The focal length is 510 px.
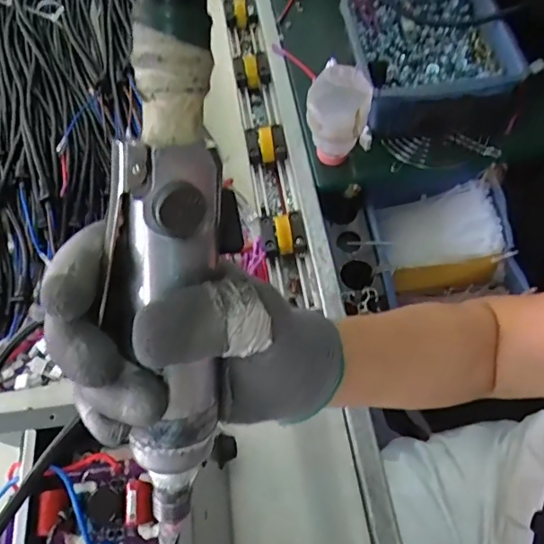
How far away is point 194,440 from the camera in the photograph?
21.7 centimetres

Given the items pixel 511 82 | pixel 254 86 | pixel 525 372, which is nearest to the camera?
pixel 525 372

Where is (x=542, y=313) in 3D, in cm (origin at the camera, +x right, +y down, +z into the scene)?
(18.2, 2.8, 34.3)

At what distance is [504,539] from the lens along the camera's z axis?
478mm

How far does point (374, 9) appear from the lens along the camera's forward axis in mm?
665

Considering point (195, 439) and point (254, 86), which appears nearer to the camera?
point (195, 439)

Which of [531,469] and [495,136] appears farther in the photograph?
[495,136]

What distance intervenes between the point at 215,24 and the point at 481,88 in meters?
0.495

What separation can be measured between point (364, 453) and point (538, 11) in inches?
21.73

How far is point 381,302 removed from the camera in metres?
0.571

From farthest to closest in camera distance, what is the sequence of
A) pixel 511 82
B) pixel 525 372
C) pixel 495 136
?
1. pixel 495 136
2. pixel 511 82
3. pixel 525 372

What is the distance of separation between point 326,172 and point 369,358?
1.207ft

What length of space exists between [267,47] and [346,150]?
0.863 feet

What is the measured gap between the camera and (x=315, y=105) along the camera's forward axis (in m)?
0.531

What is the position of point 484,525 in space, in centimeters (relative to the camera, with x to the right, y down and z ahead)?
(20.8, 24.8, 49.9)

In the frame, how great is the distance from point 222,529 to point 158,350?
1.081 ft

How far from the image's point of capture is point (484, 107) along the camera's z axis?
0.595 meters

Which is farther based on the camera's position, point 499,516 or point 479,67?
point 479,67

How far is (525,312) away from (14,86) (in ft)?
2.675

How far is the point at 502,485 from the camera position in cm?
49.9

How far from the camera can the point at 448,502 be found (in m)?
0.524

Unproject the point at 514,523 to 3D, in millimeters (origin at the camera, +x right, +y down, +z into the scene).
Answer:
(226, 235, 475)

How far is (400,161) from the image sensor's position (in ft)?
1.973
